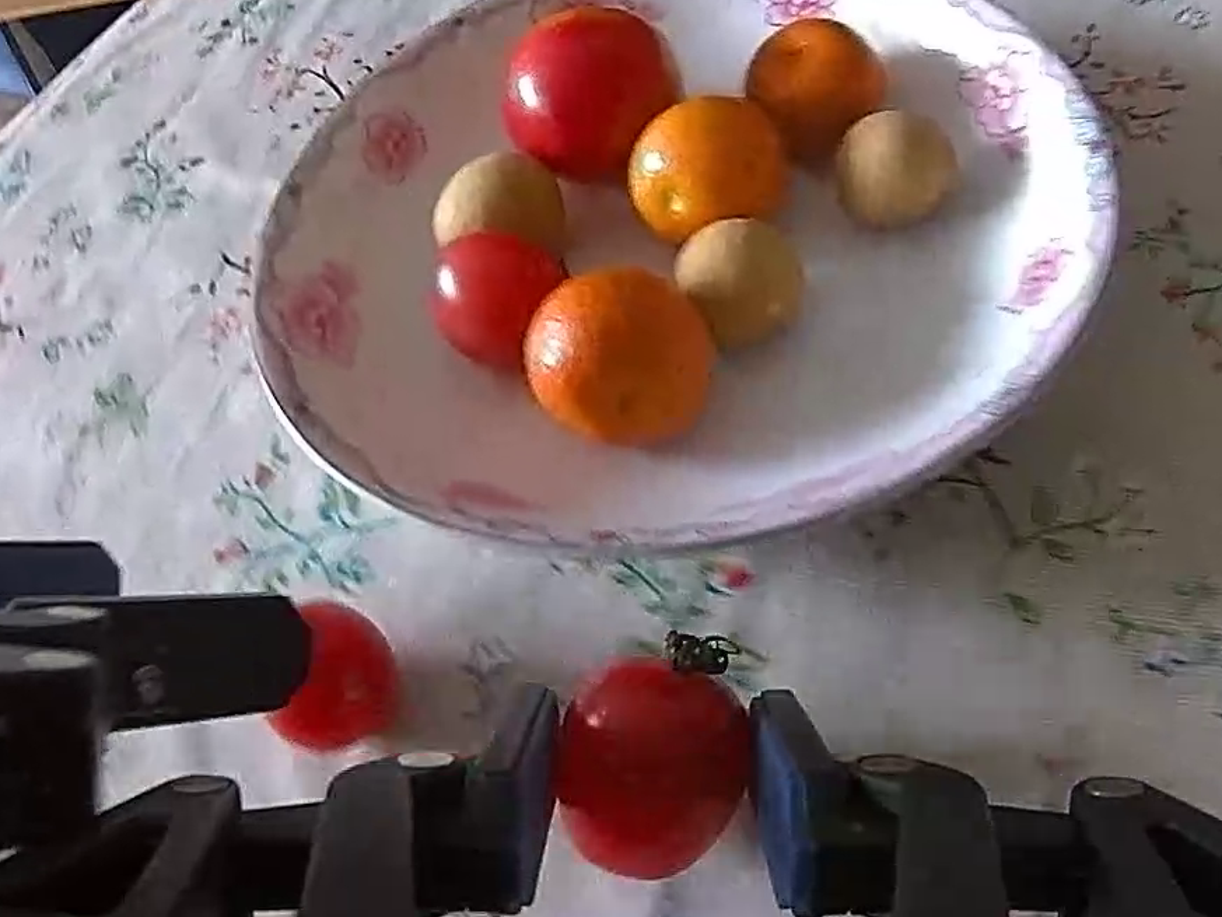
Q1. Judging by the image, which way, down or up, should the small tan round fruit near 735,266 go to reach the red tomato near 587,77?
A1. Up.

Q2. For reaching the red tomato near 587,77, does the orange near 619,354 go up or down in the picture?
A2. Up.

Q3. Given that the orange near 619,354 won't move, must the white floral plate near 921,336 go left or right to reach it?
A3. Left.

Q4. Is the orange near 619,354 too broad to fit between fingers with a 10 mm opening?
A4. Yes.

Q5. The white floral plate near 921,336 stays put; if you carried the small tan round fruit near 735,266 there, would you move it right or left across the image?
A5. Right.

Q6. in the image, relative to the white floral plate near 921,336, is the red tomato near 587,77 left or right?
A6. Left.

